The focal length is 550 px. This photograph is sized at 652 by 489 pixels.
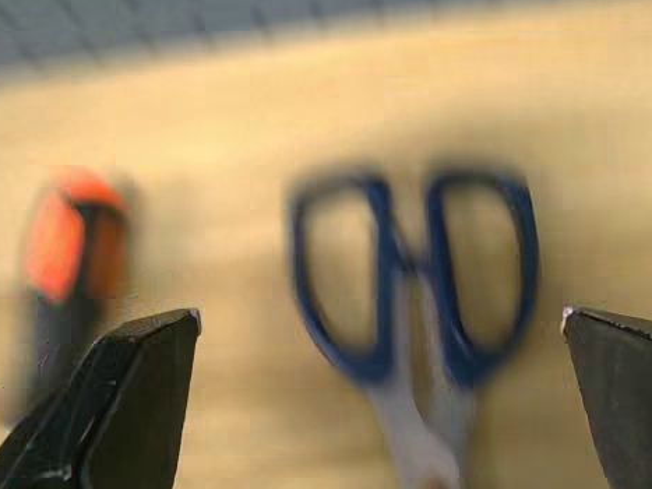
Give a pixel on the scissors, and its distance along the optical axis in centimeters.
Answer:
(416, 291), 17.6 centimeters

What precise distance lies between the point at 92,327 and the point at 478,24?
18.9cm

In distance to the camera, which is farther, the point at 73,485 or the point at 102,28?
the point at 102,28

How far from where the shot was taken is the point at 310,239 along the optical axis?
0.623ft

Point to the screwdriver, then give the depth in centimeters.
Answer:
(73, 242), 17.5 centimeters

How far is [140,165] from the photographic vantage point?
0.215 m

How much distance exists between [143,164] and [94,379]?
0.157 m

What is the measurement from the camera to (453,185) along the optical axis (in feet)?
0.631

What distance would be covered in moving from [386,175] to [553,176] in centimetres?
5.8

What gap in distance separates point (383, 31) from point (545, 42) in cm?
6.6

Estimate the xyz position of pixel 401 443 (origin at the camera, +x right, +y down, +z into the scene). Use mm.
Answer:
(21, 56, 152)

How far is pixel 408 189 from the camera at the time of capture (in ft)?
0.642

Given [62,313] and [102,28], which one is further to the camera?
[102,28]

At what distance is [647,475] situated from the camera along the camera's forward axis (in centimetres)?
7.5

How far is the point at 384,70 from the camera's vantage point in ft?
0.737

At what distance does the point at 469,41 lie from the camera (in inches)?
8.98

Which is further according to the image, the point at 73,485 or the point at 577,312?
the point at 577,312

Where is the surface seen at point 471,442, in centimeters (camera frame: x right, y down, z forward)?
(4.1, 5.6, 15.2)

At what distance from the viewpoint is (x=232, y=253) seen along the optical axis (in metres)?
0.191
